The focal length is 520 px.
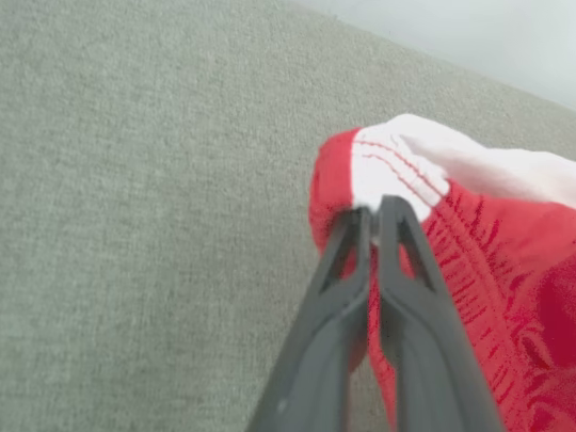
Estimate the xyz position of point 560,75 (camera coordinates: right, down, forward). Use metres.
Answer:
(0.306, -0.159, 0.540)

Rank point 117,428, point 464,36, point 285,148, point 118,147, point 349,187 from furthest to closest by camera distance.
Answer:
point 464,36
point 285,148
point 118,147
point 117,428
point 349,187

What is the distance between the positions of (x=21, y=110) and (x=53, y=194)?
3.5 cm

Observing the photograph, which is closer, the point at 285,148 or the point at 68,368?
the point at 68,368

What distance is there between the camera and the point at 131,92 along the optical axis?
0.689ft

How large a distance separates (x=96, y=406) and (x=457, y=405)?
114mm

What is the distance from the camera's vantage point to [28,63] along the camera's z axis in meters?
0.199

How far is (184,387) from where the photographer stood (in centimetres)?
15.8

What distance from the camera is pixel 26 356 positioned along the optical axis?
0.148 m

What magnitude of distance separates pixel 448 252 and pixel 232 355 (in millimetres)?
82

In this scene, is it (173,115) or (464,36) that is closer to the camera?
(173,115)

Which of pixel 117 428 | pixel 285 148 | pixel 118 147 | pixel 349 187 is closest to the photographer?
pixel 349 187

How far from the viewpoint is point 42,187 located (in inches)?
6.85

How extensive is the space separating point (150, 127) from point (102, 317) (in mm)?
77

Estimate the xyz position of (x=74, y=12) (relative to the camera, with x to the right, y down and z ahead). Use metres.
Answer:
(-0.087, -0.084, 0.223)

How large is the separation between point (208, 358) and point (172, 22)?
15.7 centimetres

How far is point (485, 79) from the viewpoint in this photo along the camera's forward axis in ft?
1.165

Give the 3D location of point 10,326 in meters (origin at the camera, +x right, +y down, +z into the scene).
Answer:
(-0.073, 0.030, 0.150)

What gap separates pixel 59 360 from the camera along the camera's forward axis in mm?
150

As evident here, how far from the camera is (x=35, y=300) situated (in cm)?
15.6

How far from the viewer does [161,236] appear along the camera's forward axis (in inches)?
7.11

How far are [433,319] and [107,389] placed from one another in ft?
0.356

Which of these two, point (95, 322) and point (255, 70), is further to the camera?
point (255, 70)
